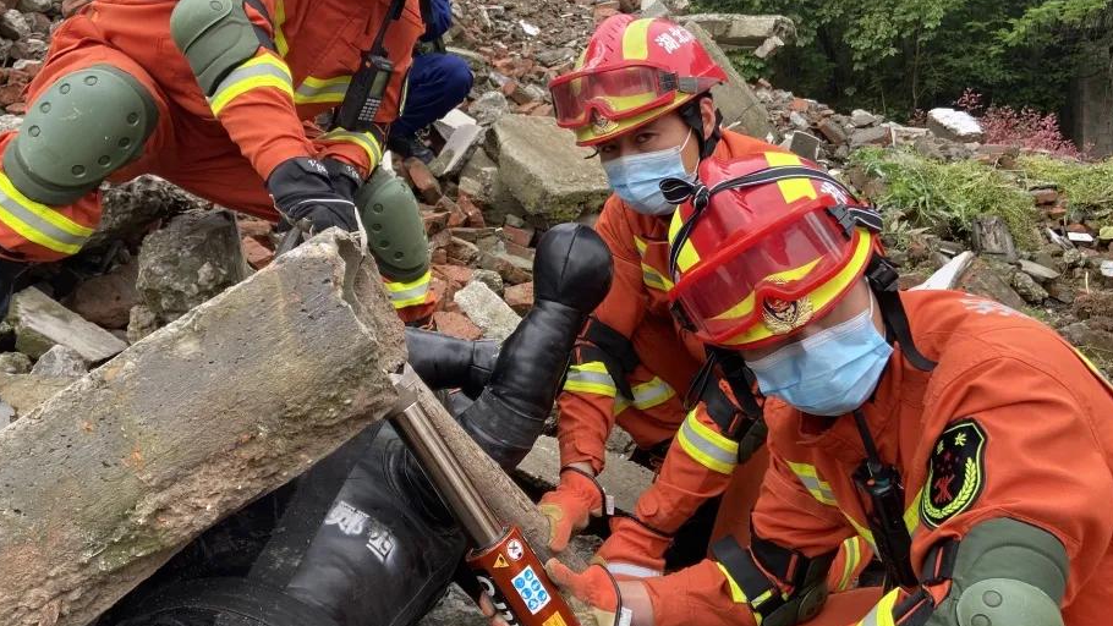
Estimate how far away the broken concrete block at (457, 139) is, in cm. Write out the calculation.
Edges: (476, 120), (434, 175)
Actual span ≈ 39.5 cm
Span in the image = √((476 − 434)² + (175 − 120)²) = 69 px
Focal length ≈ 910 px
Depth = focal length × actual span ÷ span in the image = 910 × 39.5 ÷ 69 = 520.9 cm
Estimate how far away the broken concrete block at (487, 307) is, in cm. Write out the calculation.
Edges: (461, 288), (509, 335)
Actual span ≈ 27.5 cm
Span in the image = √((509 − 461)² + (335 − 288)²) = 67 px
Depth = focal length × actual span ÷ span in the image = 910 × 27.5 ÷ 67 = 373.5 cm
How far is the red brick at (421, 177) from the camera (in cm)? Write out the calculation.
Edges: (407, 157), (437, 202)
Actual span ≈ 28.8 cm
Span in the image = √((437 − 407)² + (202 − 157)²) = 54 px
Depth = focal length × actual span ÷ span in the image = 910 × 28.8 ÷ 54 = 485.3 cm
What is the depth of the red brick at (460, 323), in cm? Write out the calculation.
Edges: (432, 321), (481, 331)
Actual span ≈ 19.0 cm
Span in the image = √((481 − 432)² + (331 − 321)²) = 50 px
Depth = focal length × actual span ÷ span in the image = 910 × 19.0 ÷ 50 = 345.8 cm
